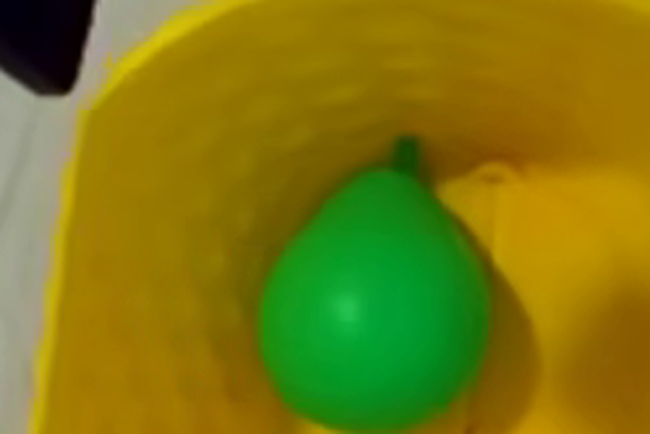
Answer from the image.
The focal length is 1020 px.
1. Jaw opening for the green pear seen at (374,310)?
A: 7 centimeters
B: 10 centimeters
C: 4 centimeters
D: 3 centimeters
A
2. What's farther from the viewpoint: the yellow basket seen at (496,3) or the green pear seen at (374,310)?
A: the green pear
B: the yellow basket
A
